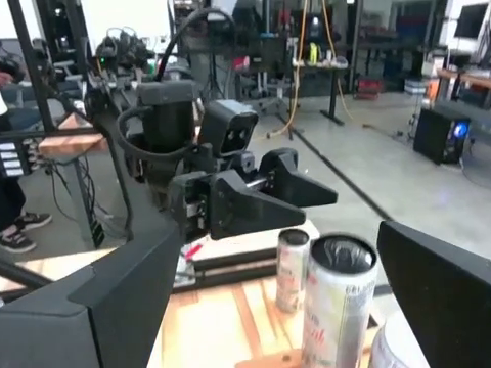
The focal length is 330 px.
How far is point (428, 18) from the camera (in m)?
4.926
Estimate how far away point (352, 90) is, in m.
5.468
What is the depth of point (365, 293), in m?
0.267
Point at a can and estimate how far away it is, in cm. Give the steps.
Pixel: (342, 267)
Edge pixels: (305, 299), (370, 303)
Size in pixels = √((370 - 305)² + (303 - 299)²) = 65 px
Real size ≈ 5.6 cm
Depth = focal length × real size / size in pixels = 330 × 5.6 / 65 = 28.4 cm
